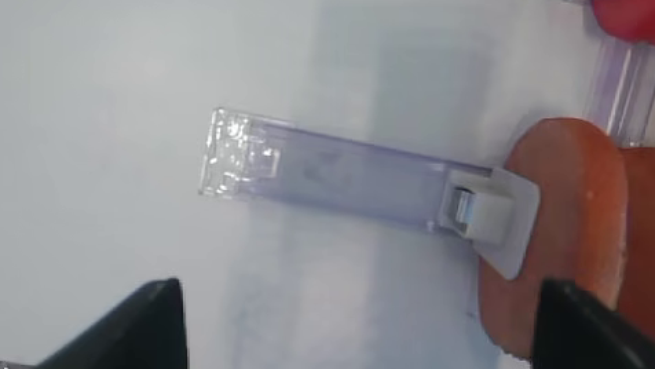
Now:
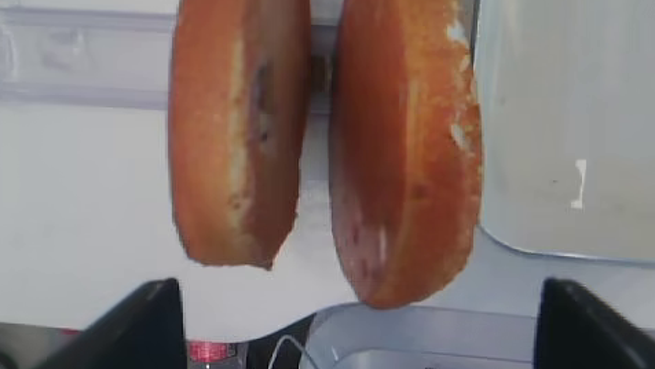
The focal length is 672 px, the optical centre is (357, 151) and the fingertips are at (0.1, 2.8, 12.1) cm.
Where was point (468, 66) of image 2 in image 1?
out of view
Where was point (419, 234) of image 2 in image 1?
out of view
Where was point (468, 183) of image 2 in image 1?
out of view
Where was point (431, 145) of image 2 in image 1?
out of view
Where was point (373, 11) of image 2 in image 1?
out of view
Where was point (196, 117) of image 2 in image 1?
[601, 260]
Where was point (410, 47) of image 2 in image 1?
out of view
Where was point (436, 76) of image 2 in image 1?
out of view
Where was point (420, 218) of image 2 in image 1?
out of view
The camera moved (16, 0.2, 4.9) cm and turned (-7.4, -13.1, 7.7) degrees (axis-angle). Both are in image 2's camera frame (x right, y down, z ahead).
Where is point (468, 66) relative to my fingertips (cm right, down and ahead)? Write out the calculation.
Match in image 1: out of view, so can't triangulate
Estimated depth ≈ 15.1 cm
Right of the camera = (x − centre x) × depth / focal length = (468 − 357) × 15.1 / 672 = 2.5 cm
Down from the camera = (y − centre y) × depth / focal length = (66 − 151) × 15.1 / 672 = -1.9 cm
Offset = (right, down, depth) − fingertips = (2.5, -1.9, 15.1) − (0.1, 2.8, 12.1) = (2.4, -4.7, 3.0) cm
Between the fingers? no
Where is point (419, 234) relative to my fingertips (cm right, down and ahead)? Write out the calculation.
Match in image 1: out of view, so can't triangulate
Estimated depth ≈ 14.9 cm
Right of the camera = (x − centre x) × depth / focal length = (419 − 357) × 14.9 / 672 = 1.4 cm
Down from the camera = (y − centre y) × depth / focal length = (234 − 151) × 14.9 / 672 = 1.8 cm
Offset = (right, down, depth) − fingertips = (1.4, 1.8, 14.9) − (0.1, 2.8, 12.1) = (1.3, -1.0, 2.8) cm
Between the fingers? no
